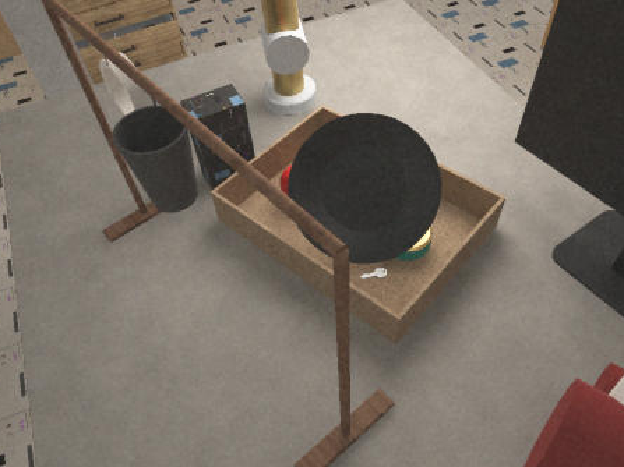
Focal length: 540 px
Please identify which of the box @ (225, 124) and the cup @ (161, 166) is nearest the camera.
In the comparison between the box @ (225, 124) and the cup @ (161, 166), the closer to the camera is the cup.
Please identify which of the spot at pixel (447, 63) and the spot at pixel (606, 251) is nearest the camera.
In the comparison between the spot at pixel (447, 63) and the spot at pixel (606, 251), the closer to the camera is the spot at pixel (606, 251).
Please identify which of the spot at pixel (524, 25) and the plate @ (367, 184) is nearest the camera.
In the comparison between the spot at pixel (524, 25) and the plate @ (367, 184), the closer to the camera is the plate @ (367, 184).
